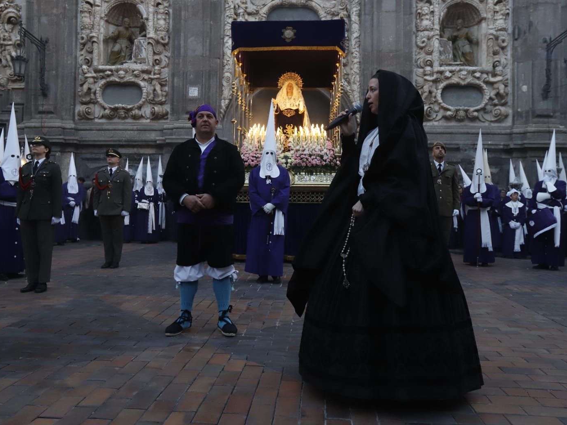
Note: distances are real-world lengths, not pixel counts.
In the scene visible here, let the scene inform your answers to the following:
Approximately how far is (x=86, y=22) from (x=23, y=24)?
197 cm

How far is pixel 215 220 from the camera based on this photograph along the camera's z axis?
4.56 metres

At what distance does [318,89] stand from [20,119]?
30.7 ft

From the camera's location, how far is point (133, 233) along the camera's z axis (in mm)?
15248

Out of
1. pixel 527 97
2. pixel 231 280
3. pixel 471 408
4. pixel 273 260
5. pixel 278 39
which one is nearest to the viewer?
pixel 471 408

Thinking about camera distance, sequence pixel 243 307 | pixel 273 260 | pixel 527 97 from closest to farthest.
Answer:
pixel 243 307 → pixel 273 260 → pixel 527 97

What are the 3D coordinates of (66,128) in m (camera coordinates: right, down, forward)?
(-6.63, -2.55, 15.82)

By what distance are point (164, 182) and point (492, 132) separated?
44.4 ft

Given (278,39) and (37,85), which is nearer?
(278,39)

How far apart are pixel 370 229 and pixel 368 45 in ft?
45.7

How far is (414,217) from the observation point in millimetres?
2962

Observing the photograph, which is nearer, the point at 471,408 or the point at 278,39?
the point at 471,408

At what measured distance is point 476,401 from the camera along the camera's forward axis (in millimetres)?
3129

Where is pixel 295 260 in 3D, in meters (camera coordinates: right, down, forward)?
(0.08, 0.31, 3.38)

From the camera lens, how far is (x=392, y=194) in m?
3.03

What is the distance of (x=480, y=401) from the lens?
314cm

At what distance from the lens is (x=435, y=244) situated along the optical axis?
3.00 m

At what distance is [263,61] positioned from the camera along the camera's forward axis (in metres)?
12.5

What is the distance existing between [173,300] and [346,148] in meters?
3.54

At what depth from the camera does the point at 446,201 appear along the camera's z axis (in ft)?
30.7

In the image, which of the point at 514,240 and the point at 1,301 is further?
the point at 514,240

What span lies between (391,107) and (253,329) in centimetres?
259

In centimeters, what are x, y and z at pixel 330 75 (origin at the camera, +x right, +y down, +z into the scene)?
(119, -350, 1342)
